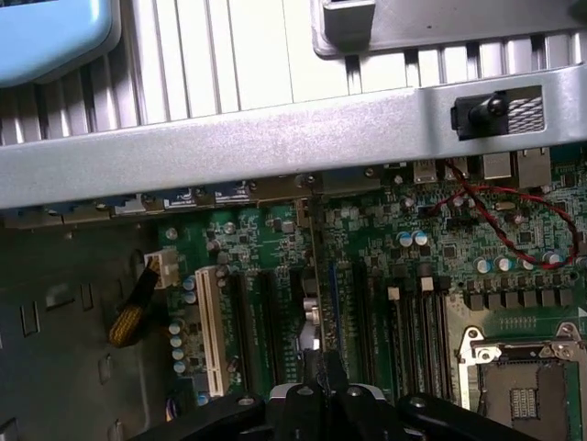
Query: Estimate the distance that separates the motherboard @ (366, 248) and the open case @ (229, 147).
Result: 16.4 centimetres
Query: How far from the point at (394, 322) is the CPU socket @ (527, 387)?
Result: 9.2 centimetres
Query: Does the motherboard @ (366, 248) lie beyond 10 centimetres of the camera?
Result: yep
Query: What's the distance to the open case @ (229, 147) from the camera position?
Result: 8.8 centimetres
